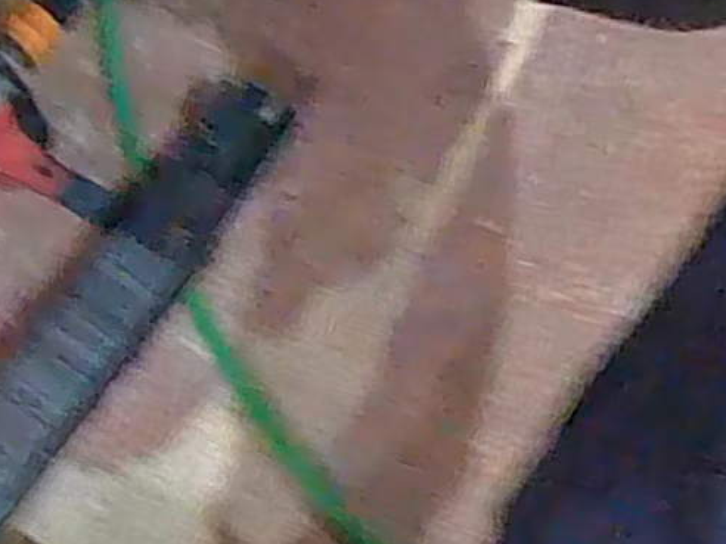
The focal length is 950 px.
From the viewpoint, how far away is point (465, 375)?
47.7 cm

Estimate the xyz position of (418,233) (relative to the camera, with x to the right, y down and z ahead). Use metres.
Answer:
(0.027, -0.019, 0.507)

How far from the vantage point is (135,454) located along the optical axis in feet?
1.42

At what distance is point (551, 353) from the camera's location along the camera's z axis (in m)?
0.48

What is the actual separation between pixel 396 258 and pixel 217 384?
11.4 centimetres

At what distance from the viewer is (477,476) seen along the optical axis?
455 mm

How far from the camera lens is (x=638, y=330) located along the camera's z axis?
303mm

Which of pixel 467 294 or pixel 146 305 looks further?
pixel 467 294

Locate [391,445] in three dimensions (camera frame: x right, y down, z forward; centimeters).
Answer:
(1.3, 8.4, 46.1)

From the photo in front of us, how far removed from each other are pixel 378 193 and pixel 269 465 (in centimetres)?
15.7

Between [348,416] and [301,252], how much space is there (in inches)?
3.44

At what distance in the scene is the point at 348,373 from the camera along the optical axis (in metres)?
0.47

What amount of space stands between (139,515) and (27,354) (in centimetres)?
9.3

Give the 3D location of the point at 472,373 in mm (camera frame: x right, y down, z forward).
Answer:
(52, 51, 477)

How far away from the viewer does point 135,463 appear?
430 millimetres

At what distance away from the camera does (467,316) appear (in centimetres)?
49.0

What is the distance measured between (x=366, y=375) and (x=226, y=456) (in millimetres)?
81

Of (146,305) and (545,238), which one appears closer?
(146,305)

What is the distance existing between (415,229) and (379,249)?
0.02 metres

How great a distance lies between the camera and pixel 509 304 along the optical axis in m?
0.49
